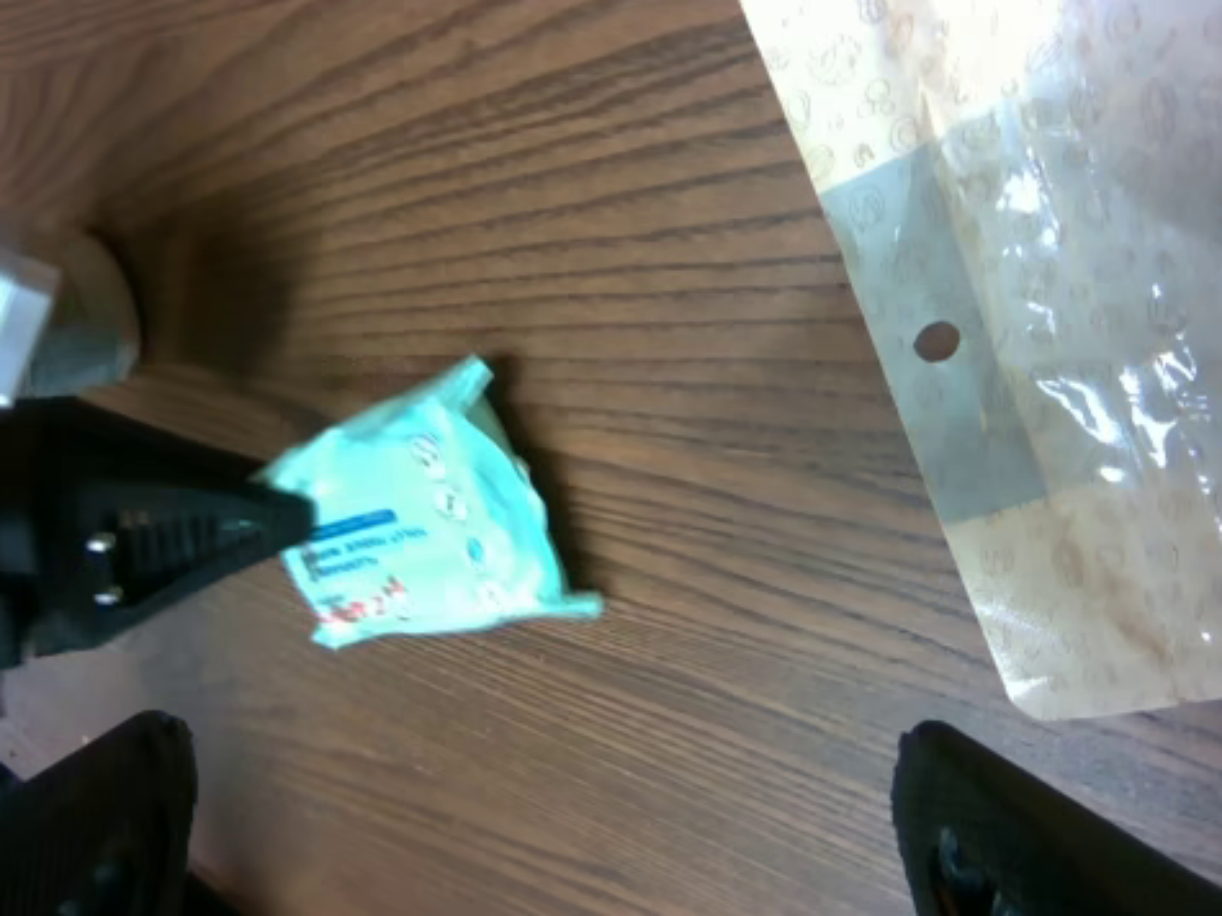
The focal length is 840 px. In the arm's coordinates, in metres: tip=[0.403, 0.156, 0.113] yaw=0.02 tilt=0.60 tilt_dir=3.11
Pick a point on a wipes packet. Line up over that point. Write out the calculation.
Wipes packet: pixel (428, 559)
Spot straight below the gripper: (866, 437)
Error right in the picture ≈ -0.117 m
Error up in the picture ≈ -0.060 m
Picture right, in the arm's axes = (cos(yaw), sin(yaw)) = (cos(0.02), sin(0.02)) = (1.000, 0.020)
Picture up, in the arm's axes = (-sin(yaw), cos(yaw)) = (-0.020, 1.000)
Move = error right × picture right + error up × picture up = -0.117 × (1.000, 0.020) + (-0.060) × (-0.020, 1.000) = (-0.116, -0.062) m
New position = tip + move = (0.403, 0.156) + (-0.116, -0.062) = (0.287, 0.094) m
Distance to move = √((-0.116)² + (-0.062)²) = 0.132 m
Lined up to begin with (within 0.02 m)? 0.132 ≥ 0.02, so no
